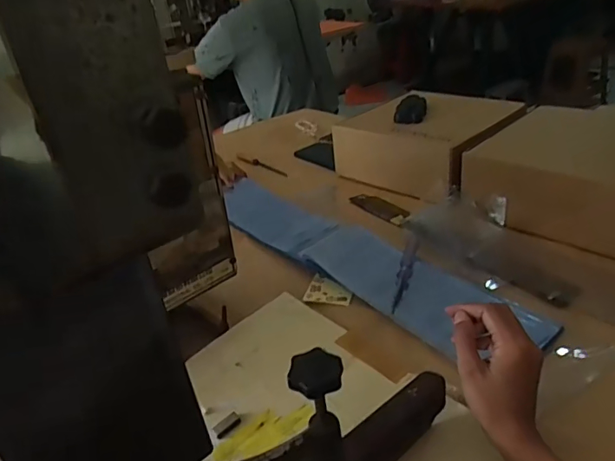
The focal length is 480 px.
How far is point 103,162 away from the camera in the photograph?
14.6 centimetres

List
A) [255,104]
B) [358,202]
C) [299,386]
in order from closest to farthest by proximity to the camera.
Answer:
[299,386]
[358,202]
[255,104]

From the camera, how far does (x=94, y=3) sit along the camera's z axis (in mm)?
134

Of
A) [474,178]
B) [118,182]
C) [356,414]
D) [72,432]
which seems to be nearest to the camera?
[118,182]

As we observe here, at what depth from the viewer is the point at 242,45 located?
1725 mm

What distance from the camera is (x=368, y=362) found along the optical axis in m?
0.525

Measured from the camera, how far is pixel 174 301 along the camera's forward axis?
0.537 m

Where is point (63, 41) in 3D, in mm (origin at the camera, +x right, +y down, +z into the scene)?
(-67, -52, 132)

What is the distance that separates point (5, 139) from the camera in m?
0.129

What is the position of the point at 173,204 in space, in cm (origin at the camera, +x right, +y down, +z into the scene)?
(-4.6, -0.9, 16.5)

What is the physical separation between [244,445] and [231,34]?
158.2 centimetres

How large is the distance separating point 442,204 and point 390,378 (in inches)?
14.03

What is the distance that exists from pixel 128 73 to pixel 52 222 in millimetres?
50

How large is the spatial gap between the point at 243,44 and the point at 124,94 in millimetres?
1709

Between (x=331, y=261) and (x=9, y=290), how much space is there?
51.6 cm

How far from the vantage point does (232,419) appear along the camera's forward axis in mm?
471

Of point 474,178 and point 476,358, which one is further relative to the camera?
point 474,178

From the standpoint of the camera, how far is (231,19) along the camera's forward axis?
171.2 centimetres

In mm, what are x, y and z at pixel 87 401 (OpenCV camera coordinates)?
(-93, 72, 203)

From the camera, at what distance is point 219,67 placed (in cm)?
176.1

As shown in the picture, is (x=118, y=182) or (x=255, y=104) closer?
(x=118, y=182)

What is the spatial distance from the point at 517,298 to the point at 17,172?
55.5 cm

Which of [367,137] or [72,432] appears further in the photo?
[367,137]
